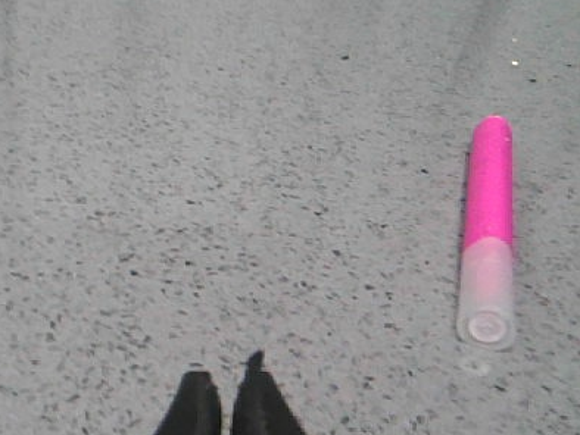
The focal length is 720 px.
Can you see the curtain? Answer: no
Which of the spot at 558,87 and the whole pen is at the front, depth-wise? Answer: the whole pen
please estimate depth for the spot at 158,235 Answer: approx. 23.2 cm
